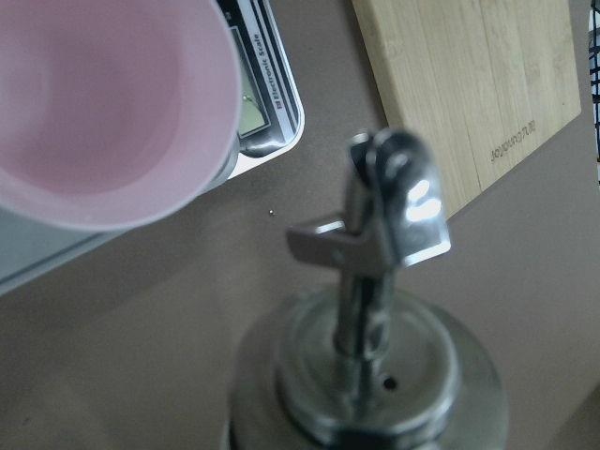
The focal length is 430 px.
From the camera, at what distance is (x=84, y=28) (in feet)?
0.501

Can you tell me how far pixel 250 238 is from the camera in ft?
0.900

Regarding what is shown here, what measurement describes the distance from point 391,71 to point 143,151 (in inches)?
7.73

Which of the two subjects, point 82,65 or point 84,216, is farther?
point 82,65

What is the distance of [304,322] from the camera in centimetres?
16.3

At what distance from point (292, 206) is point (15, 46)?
17.4 centimetres

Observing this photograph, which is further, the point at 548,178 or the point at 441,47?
the point at 548,178

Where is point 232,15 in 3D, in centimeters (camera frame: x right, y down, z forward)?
(-3.5, -10.8, 22.5)

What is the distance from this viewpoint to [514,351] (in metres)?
0.474

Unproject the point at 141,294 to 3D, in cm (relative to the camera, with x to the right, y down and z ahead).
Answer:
(-8.9, 4.0, 24.2)

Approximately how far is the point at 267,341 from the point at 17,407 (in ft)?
0.471

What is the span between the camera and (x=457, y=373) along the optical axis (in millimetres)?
161

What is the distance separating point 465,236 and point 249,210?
0.221 m

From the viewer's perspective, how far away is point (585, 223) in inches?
20.45

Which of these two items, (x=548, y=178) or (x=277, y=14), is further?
(x=548, y=178)

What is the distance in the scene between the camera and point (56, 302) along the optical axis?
0.219 m

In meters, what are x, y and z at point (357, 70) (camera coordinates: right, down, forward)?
(0.039, -0.106, 0.300)

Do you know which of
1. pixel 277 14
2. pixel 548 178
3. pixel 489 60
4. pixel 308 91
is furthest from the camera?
pixel 548 178

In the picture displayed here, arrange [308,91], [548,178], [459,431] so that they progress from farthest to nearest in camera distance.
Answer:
[548,178], [308,91], [459,431]

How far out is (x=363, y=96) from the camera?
1.004 ft

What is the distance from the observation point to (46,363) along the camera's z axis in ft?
0.723

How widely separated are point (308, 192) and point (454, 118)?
0.136m

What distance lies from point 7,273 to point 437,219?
6.56 inches
